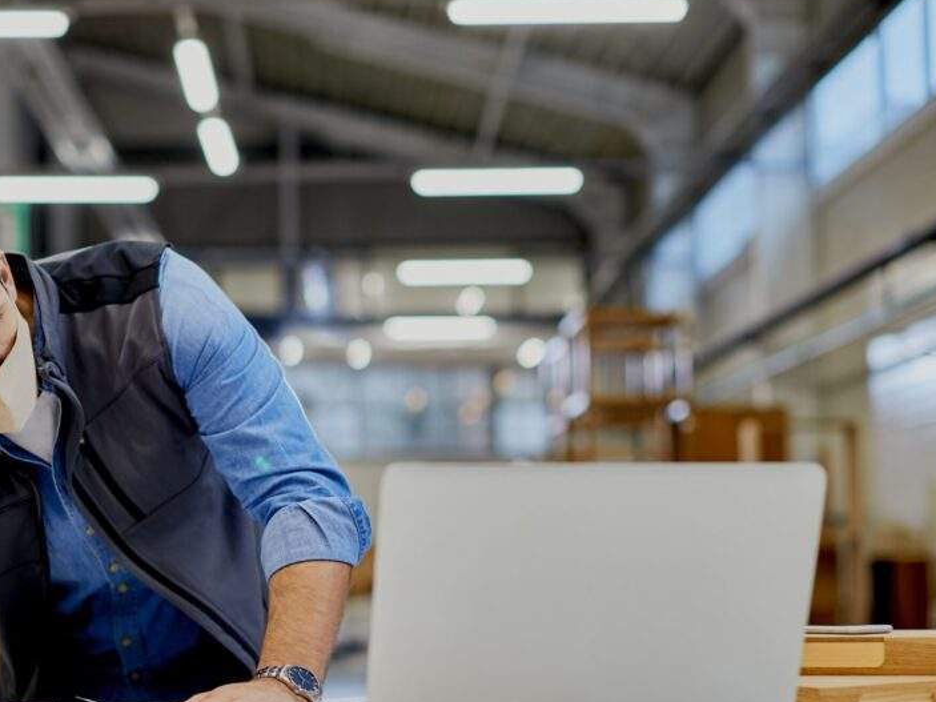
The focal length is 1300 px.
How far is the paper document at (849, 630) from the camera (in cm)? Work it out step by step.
Opposite edges: (805, 631), (893, 630)
True size ~ 10.0 cm
Apparent size = sqrt((893 - 805)**2 + (631 - 630)**2) = 88 px
Depth = focal length * true size / apparent size = 1300 * 10.0 / 88 = 147.7 cm
